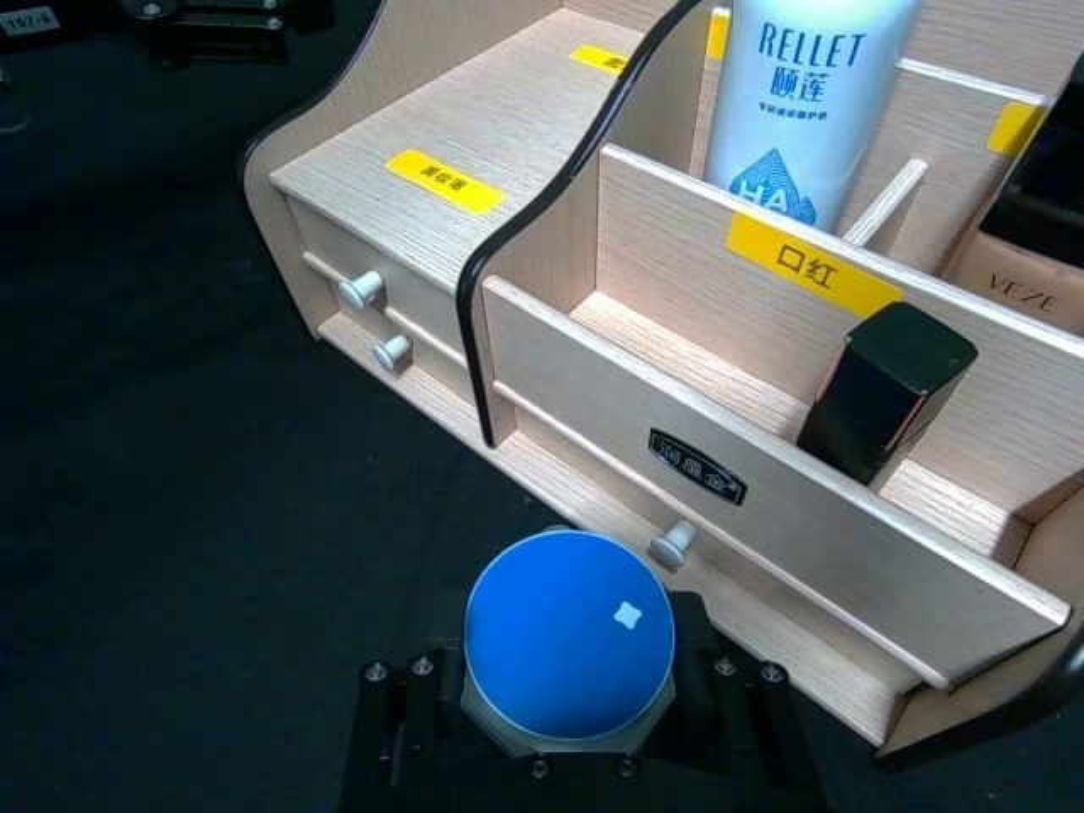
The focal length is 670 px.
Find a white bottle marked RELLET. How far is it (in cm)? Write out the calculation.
Pixel: (812, 94)
Edge pixels: (723, 63), (879, 118)
Apparent size = sqrt((879 - 723)^2 + (118 - 63)^2) = 165 px
Real size: about 4.4 cm
Depth = focal length * real size / apparent size = 670 * 4.4 / 165 = 17.9 cm
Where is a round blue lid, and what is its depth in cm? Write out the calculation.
Pixel: (569, 637)
Edge pixels: (463, 641), (674, 641)
Apparent size = 674 - 463 = 211 px
Real size: about 4.7 cm
Depth = focal length * real size / apparent size = 670 * 4.7 / 211 = 14.9 cm
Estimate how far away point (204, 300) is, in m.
0.33
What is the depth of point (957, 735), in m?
0.15
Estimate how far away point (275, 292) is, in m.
0.33
